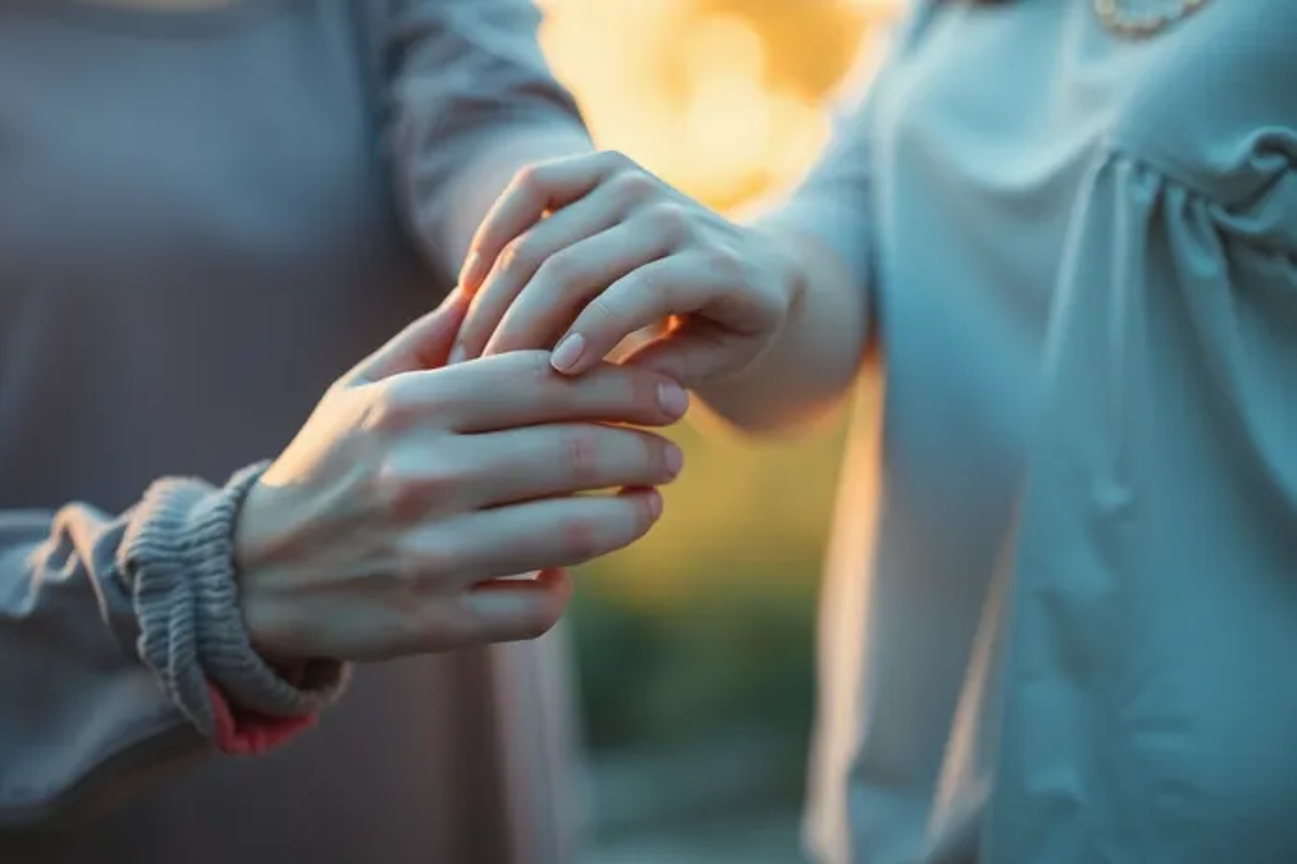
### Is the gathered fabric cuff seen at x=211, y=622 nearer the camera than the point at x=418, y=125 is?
yes

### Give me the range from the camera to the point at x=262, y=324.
around 83.0 centimetres

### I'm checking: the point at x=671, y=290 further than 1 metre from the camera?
no

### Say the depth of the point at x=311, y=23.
around 86.1 centimetres

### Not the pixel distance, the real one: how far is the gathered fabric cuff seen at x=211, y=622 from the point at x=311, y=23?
around 29.3 centimetres

